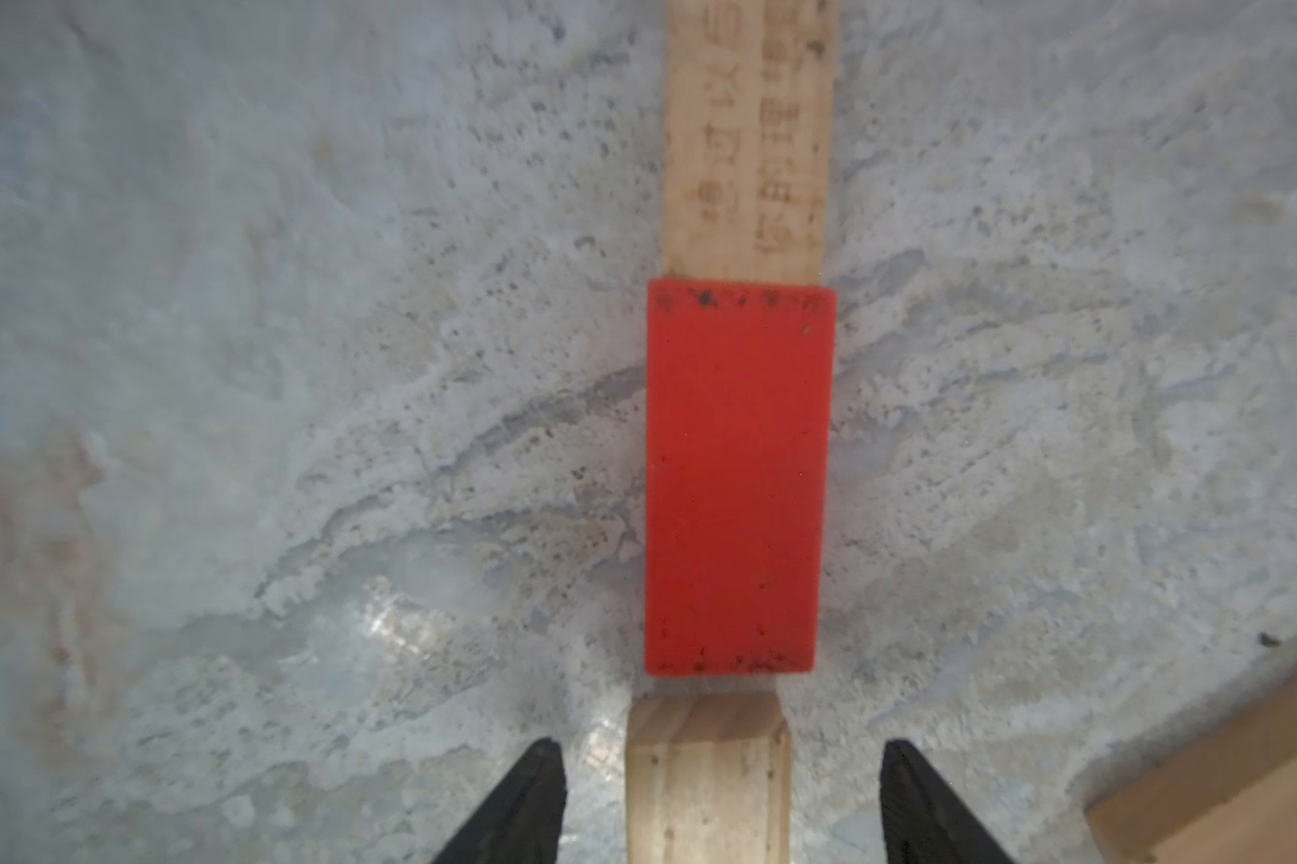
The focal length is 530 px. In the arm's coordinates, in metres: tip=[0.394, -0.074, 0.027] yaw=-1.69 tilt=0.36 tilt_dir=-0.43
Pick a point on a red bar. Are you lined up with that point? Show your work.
Red bar: at (734, 476)
Spot straight below the gripper: (726, 760)
Offset right in the picture ≈ 0.000 m
Offset up in the picture ≈ 0.048 m
Picture right, in the arm's axes = (cos(yaw), sin(yaw)) = (cos(-1.69), sin(-1.69)) = (-0.119, -0.993)
Picture up, in the arm's axes = (-sin(yaw), cos(yaw)) = (0.993, -0.119)
Move = offset right * picture right + offset up * picture up = 0.000 * (-0.119, -0.993) + 0.048 * (0.993, -0.119) = (0.048, -0.006) m
New position = tip + move = (0.394, -0.074) + (0.048, -0.006) = (0.442, -0.080) m
Length of the move = sqrt(0.048^2 + (-0.006)^2) = 0.048 m
Lined up (within 0.02 m)? 0.048 >= 0.02, so no
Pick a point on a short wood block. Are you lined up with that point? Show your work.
Short wood block: at (710, 805)
Spot straight below the gripper: (726, 760)
Offset right in the picture ≈ -0.003 m
Offset up in the picture ≈ -0.005 m
Picture right, in the arm's axes = (cos(yaw), sin(yaw)) = (cos(-1.69), sin(-1.69)) = (-0.119, -0.993)
Picture up, in the arm's axes = (-sin(yaw), cos(yaw)) = (0.993, -0.119)
Move = offset right * picture right + offset up * picture up = -0.003 * (-0.119, -0.993) + (-0.005) * (0.993, -0.119) = (-0.005, 0.004) m
New position = tip + move = (0.394, -0.074) + (-0.005, 0.004) = (0.389, -0.070) m
Length of the move = sqrt((-0.005)^2 + 0.004^2) = 0.006 m
Lined up (within 0.02 m)? 0.006 < 0.02, so yes
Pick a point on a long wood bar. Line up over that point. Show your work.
Long wood bar: at (750, 122)
Spot straight below the gripper: (726, 760)
Offset right in the picture ≈ 0.002 m
Offset up in the picture ≈ 0.097 m
Picture right, in the arm's axes = (cos(yaw), sin(yaw)) = (cos(-1.69), sin(-1.69)) = (-0.119, -0.993)
Picture up, in the arm's axes = (-sin(yaw), cos(yaw)) = (0.993, -0.119)
Move = offset right * picture right + offset up * picture up = 0.002 * (-0.119, -0.993) + 0.097 * (0.993, -0.119) = (0.096, -0.014) m
New position = tip + move = (0.394, -0.074) + (0.096, -0.014) = (0.490, -0.088) m
Length of the move = sqrt(0.096^2 + (-0.014)^2) = 0.097 m
Lined up already (within 0.02 m)? 0.097 >= 0.02, so no
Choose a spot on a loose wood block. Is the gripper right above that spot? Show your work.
Loose wood block: at (1278, 781)
Spot straight below the gripper: (726, 760)
Offset right in the picture ≈ 0.111 m
Offset up in the picture ≈ -0.013 m
Picture right, in the arm's axes = (cos(yaw), sin(yaw)) = (cos(-1.69), sin(-1.69)) = (-0.119, -0.993)
Picture up, in the arm's axes = (-sin(yaw), cos(yaw)) = (0.993, -0.119)
Move = offset right * picture right + offset up * picture up = 0.111 * (-0.119, -0.993) + (-0.013) * (0.993, -0.119) = (-0.026, -0.109) m
New position = tip + move = (0.394, -0.074) + (-0.026, -0.109) = (0.368, -0.183) m
Length of the move = sqrt((-0.026)^2 + (-0.109)^2) = 0.112 m
Lined up (within 0.02 m)? 0.112 >= 0.02, so no
